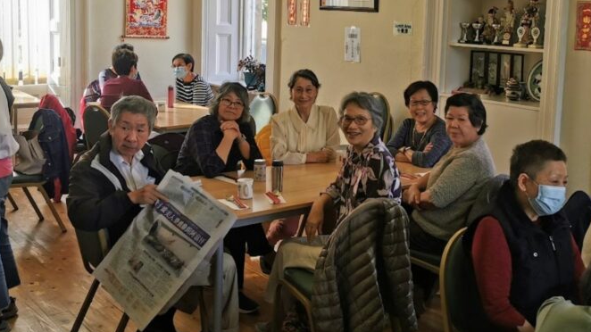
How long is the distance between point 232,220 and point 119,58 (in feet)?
11.8

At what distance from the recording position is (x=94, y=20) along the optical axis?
26.2 ft

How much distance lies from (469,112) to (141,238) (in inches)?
61.1

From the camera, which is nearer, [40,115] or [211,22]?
[40,115]

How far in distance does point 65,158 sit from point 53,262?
777mm

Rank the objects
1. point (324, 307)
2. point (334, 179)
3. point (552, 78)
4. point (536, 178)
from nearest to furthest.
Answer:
point (536, 178)
point (324, 307)
point (334, 179)
point (552, 78)

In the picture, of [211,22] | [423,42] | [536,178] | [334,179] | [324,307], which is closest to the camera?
[536,178]

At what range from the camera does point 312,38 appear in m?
6.86

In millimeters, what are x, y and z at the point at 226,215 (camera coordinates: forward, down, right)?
(3150, 193, -268)

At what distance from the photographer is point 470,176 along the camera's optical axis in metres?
3.50

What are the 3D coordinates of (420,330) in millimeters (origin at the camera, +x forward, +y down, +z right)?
(3916, 813, 618)

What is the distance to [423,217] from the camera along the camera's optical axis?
367 cm

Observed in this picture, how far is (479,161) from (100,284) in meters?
1.71

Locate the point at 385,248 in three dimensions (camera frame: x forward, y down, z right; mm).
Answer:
(3015, 312, 339)

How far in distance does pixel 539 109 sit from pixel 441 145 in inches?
31.7

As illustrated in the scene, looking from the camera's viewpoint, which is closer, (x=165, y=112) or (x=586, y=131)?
(x=586, y=131)

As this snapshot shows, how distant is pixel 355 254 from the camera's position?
2951mm

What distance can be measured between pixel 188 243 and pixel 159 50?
5.58 metres

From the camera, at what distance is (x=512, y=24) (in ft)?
17.6

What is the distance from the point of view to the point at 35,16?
7755mm

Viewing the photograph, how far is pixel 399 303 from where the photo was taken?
3.12 m

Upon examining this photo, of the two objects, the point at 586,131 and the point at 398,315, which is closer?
the point at 398,315

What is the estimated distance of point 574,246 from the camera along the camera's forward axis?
2.58m
